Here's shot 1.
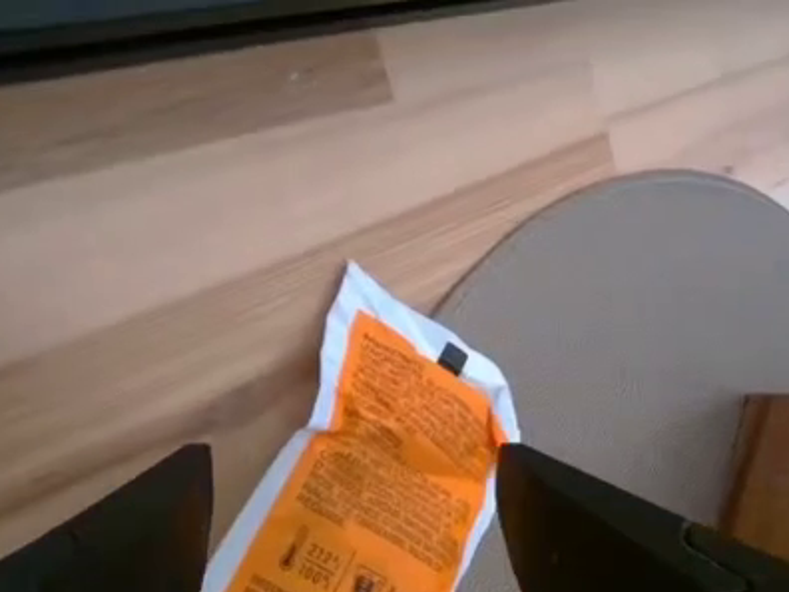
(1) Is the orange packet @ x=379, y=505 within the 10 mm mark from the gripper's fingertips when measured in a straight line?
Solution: Nope.
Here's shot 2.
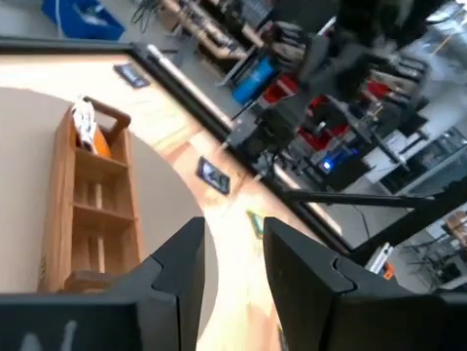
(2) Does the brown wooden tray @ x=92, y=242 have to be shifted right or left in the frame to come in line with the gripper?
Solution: right
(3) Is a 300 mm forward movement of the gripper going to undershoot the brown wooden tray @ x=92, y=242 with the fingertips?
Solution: Nope.
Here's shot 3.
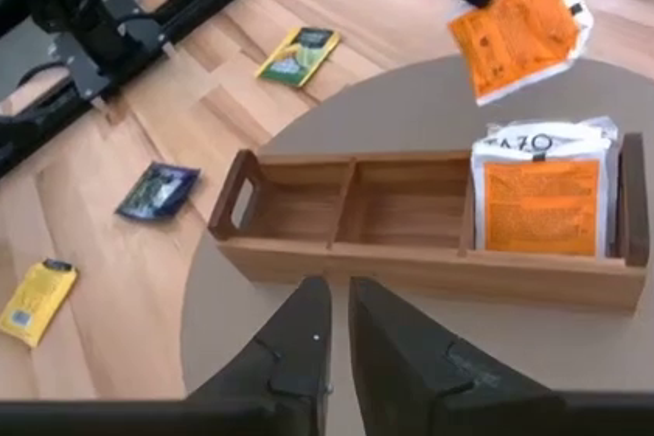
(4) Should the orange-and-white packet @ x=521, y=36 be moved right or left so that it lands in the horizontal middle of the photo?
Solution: left
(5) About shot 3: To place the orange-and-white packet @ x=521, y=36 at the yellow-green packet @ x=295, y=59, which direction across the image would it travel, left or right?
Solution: left
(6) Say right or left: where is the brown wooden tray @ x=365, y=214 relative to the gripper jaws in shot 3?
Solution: right
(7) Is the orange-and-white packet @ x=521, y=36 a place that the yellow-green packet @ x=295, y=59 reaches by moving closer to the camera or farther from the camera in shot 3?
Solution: closer
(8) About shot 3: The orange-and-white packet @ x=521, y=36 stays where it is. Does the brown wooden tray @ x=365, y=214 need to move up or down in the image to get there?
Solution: up
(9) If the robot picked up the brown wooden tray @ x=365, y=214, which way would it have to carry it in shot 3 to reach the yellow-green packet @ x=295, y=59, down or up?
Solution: up
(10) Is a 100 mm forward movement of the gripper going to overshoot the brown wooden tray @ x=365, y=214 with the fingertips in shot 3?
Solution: Nope.
